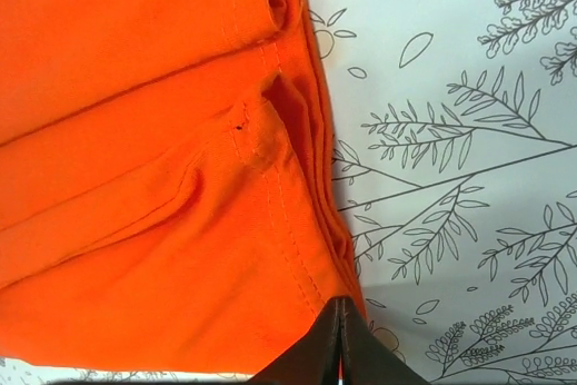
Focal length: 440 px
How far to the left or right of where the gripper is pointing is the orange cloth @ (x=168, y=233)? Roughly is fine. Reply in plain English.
Lining my fingers up with the orange cloth @ (x=168, y=233) takes a sideways move of 0.07 metres to the left.
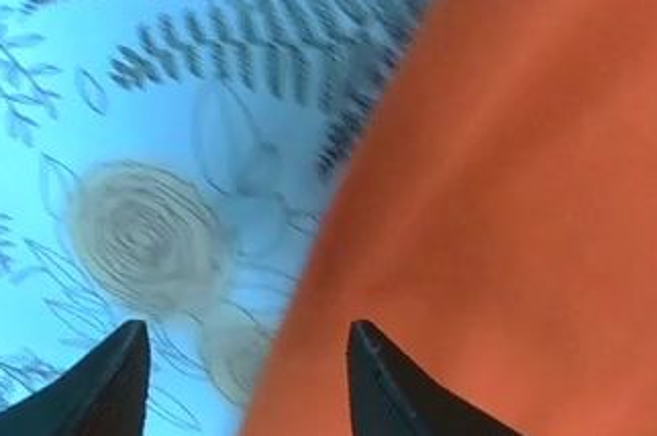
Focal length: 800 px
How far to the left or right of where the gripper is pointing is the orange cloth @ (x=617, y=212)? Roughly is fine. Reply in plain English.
Lining my fingers up with the orange cloth @ (x=617, y=212) takes a sideways move of 0.07 metres to the right.
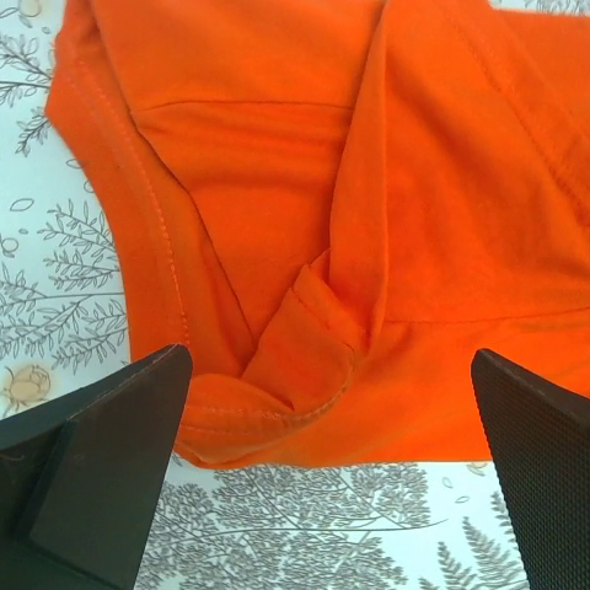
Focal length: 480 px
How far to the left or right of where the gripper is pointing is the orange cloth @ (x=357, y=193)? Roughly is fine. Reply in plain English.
Lining my fingers up with the orange cloth @ (x=357, y=193) takes a sideways move of 0.01 metres to the right.
